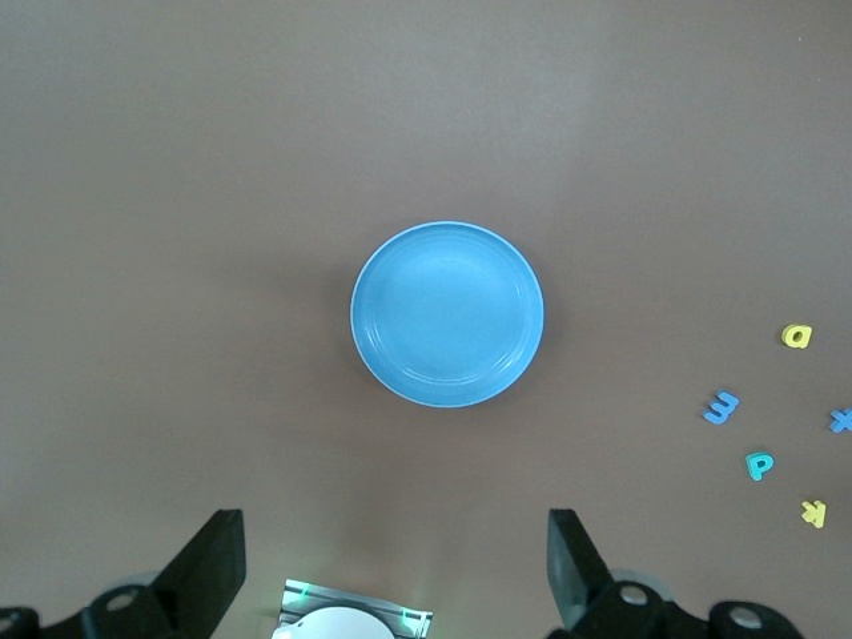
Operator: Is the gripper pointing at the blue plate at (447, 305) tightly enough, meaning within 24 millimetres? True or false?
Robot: False
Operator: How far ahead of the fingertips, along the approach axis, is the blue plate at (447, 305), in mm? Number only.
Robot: 386
